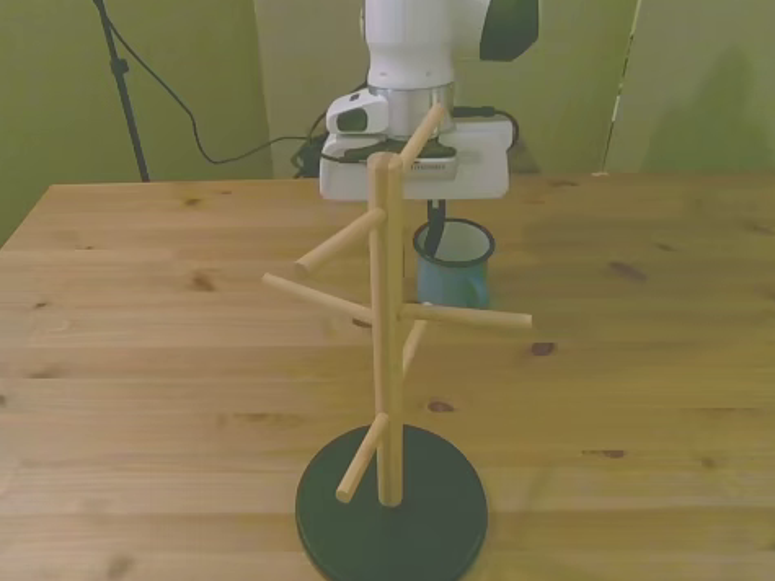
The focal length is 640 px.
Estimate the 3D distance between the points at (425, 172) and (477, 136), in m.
0.064
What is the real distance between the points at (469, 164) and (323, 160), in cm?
15.0
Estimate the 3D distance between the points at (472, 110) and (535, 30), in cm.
10.7
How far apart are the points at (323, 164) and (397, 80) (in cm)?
12.0
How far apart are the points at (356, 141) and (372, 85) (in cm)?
5.8
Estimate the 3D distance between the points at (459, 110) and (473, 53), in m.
0.073
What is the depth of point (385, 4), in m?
0.582
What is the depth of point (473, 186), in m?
0.668
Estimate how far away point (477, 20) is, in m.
0.645
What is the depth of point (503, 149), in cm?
64.8
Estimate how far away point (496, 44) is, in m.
0.656
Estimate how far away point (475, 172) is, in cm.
66.1
